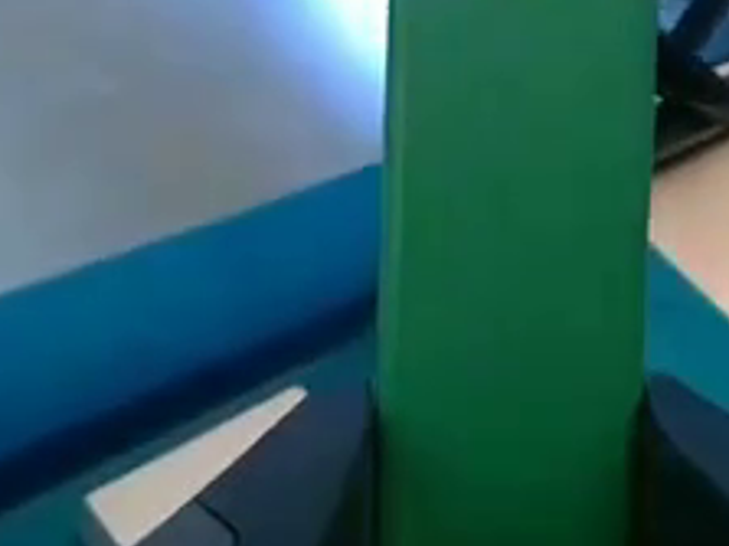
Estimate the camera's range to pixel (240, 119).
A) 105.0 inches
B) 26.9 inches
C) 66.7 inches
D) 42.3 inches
C)
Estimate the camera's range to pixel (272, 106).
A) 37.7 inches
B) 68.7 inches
B)
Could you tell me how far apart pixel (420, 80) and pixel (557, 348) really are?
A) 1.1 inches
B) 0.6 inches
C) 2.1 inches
A)
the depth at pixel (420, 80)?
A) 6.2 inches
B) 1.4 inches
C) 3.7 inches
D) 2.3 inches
C)
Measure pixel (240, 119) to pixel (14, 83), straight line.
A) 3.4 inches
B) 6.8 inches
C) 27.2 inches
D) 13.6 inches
D)
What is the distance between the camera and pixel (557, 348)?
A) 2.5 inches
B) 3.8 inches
B)
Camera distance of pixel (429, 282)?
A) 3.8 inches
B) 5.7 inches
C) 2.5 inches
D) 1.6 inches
A)
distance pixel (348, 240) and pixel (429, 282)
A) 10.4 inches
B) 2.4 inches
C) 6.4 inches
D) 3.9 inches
C)
